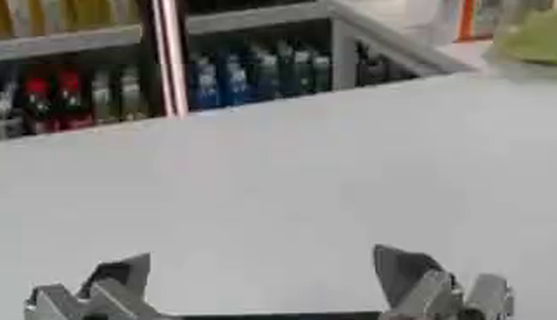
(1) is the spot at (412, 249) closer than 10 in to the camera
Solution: No.
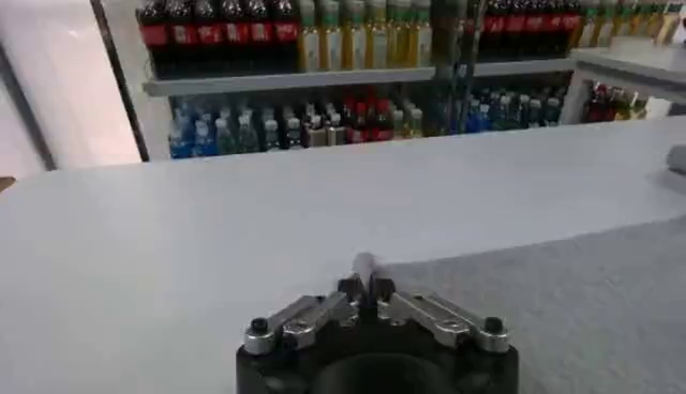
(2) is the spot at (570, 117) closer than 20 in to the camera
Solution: No.
